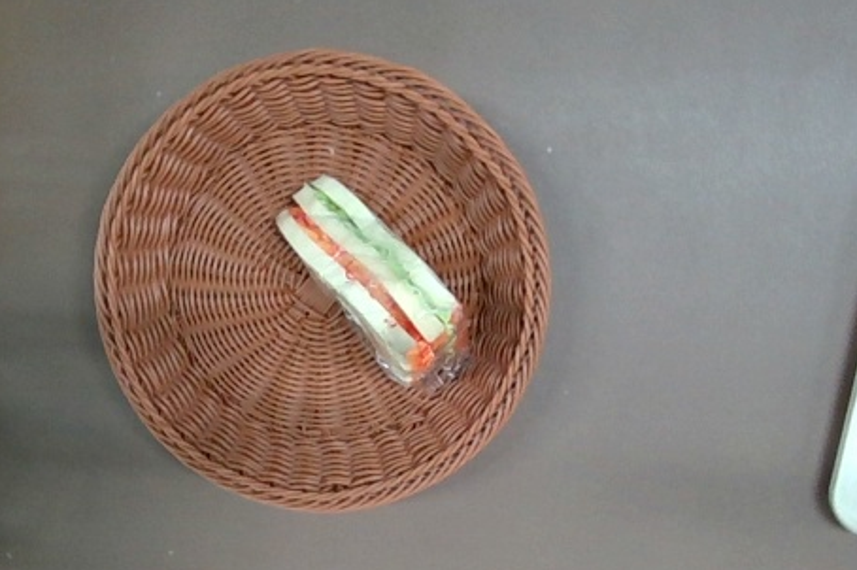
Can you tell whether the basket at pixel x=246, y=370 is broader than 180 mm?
yes
